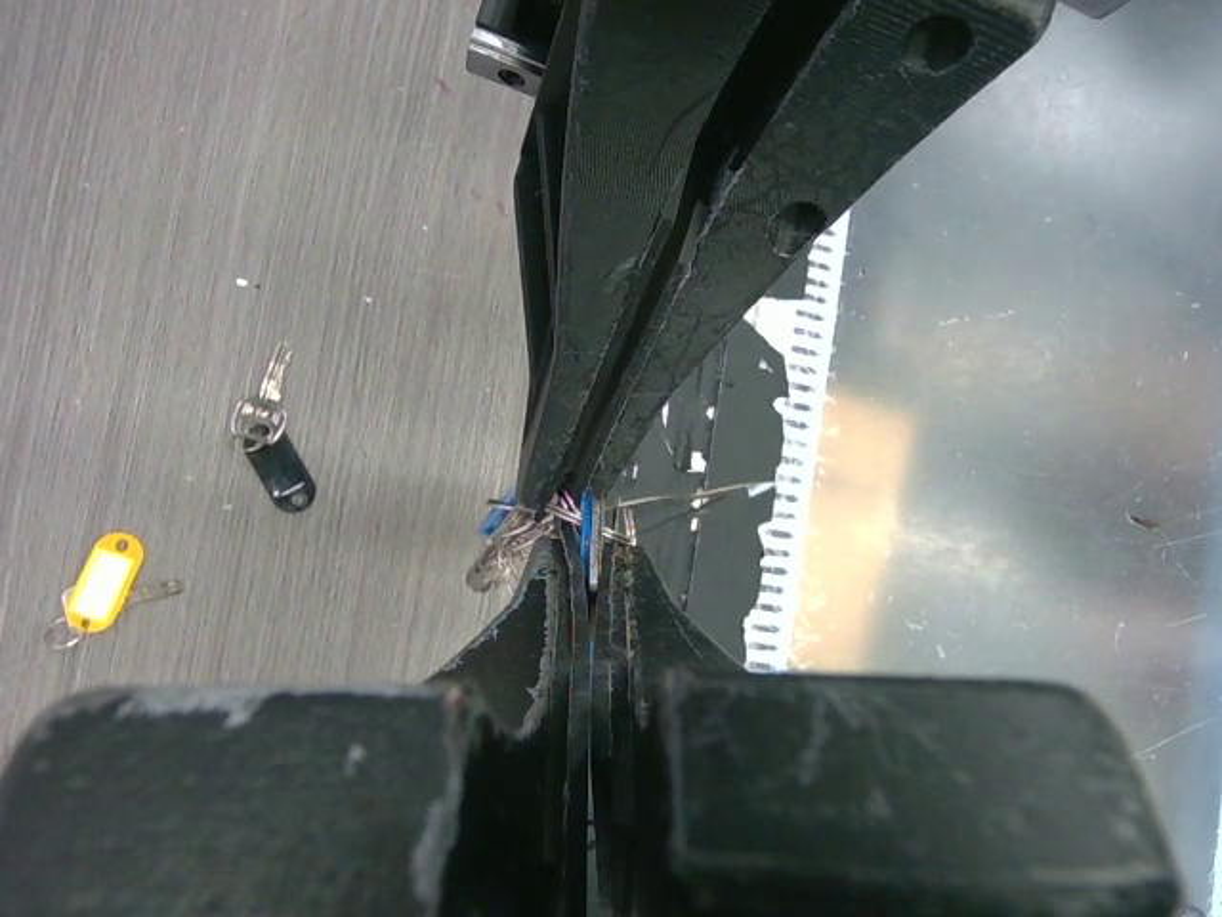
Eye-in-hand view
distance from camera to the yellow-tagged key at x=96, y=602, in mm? 353 mm.
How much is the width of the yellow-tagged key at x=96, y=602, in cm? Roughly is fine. 2 cm.
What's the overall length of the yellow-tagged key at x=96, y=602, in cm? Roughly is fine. 5 cm.
